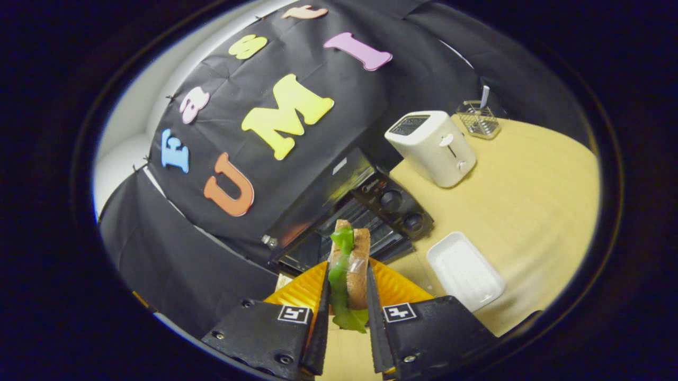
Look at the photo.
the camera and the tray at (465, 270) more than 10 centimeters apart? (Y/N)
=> Y
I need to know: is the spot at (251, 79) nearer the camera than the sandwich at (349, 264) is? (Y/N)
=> N
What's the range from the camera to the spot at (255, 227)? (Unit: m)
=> 0.812 meters
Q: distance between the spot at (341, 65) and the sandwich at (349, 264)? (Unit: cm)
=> 72.8 centimeters
